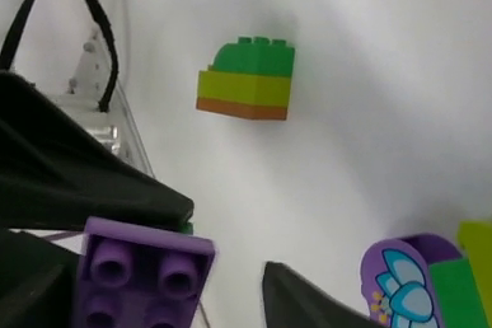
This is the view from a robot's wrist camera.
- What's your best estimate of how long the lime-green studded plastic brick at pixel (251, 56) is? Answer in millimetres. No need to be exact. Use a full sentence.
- The longest measurement of the lime-green studded plastic brick at pixel (251, 56) is around 51 mm.
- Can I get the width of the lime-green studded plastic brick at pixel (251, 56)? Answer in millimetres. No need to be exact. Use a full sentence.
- To grasp the lime-green studded plastic brick at pixel (251, 56), the gripper must open about 23 mm.
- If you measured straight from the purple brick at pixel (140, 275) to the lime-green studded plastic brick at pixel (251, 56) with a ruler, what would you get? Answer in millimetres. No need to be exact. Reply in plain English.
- Straight-line distance, the purple brick at pixel (140, 275) to the lime-green studded plastic brick at pixel (251, 56): 231 mm.
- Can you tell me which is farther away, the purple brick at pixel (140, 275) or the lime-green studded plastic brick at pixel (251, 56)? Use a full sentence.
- In this photo, of the purple brick at pixel (140, 275) and the lime-green studded plastic brick at pixel (251, 56), the more distant one is the lime-green studded plastic brick.
